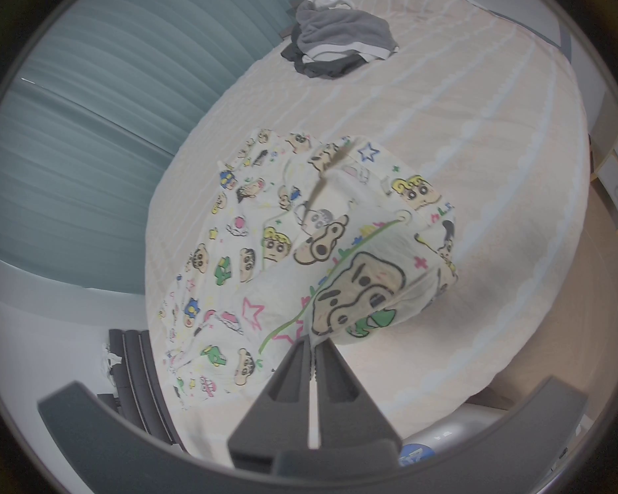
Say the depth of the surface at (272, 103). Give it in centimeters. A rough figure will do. 36
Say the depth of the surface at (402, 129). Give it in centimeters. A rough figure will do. 18
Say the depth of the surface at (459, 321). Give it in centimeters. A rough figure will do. 11
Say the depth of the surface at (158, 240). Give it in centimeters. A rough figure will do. 55
